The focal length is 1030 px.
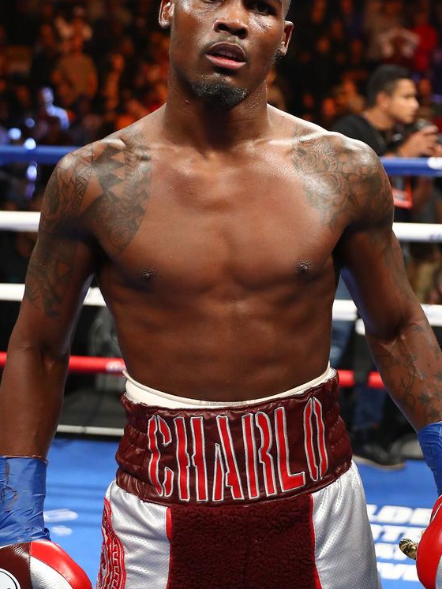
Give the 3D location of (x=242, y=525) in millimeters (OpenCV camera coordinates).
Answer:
(31, 326, 1461)

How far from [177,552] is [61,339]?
370 millimetres

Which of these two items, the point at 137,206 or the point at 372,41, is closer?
the point at 137,206

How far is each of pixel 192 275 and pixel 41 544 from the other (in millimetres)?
431

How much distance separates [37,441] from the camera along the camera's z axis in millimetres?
1549

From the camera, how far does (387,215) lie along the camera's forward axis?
1577 millimetres

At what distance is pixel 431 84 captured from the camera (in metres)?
8.21

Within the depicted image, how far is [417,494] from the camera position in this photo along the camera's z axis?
3299mm

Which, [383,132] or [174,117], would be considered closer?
[174,117]

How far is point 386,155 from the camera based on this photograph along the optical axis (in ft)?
12.8

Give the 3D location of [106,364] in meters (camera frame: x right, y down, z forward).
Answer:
(-0.37, 0.23, 3.35)

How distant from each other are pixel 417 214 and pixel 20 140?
8.94 feet

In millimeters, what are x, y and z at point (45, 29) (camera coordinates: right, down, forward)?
(-1427, -2154, 8282)

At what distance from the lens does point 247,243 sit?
1.48 metres

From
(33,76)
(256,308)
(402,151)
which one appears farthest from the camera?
(33,76)

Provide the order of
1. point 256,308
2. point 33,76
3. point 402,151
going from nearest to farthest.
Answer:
point 256,308 < point 402,151 < point 33,76

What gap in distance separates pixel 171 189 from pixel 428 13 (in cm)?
781

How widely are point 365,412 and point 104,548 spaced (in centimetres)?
219

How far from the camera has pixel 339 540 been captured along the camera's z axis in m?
1.50

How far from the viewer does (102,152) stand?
5.13ft

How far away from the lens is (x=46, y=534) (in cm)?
149

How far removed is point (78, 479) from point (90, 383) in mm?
810

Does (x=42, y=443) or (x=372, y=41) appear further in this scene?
(x=372, y=41)
